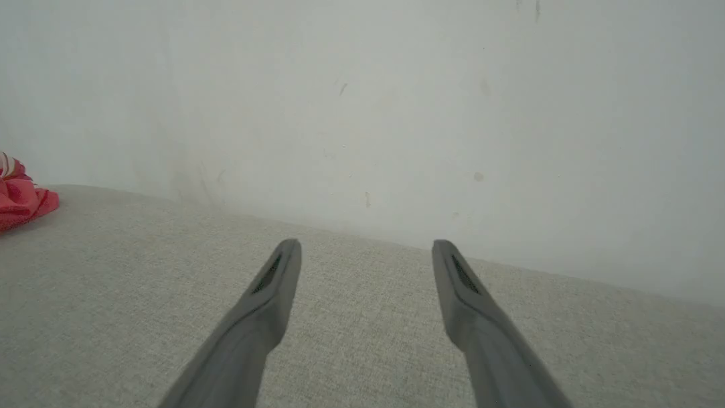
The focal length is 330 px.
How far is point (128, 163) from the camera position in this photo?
0.57 meters

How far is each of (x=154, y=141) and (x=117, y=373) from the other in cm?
43.5

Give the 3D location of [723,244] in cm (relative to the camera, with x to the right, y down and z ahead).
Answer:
(32.7, 3.6, 28.0)

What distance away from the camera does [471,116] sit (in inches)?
12.65

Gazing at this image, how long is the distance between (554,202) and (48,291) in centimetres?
43.7

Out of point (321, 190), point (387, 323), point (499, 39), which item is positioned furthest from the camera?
point (321, 190)

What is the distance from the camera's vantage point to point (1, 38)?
1.861 ft

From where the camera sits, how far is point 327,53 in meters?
0.35

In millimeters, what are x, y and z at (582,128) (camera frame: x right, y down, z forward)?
(196, -67, 289)

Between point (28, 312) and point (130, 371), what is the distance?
0.369ft

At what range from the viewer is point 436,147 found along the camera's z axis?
1.141 feet

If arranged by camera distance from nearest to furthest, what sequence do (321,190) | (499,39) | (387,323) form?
(387,323), (499,39), (321,190)

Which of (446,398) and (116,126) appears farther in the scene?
(116,126)

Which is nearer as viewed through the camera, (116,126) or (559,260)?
(559,260)

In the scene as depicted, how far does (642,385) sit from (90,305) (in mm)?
352

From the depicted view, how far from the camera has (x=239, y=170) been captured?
0.47m

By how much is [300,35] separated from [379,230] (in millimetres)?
239

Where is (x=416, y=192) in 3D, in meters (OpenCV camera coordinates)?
(0.062, -0.013, 0.379)

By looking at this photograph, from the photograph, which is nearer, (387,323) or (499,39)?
(387,323)

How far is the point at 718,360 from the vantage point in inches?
7.61

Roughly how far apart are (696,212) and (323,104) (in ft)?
1.23

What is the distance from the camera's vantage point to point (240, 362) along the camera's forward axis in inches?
2.78

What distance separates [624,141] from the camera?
280 millimetres
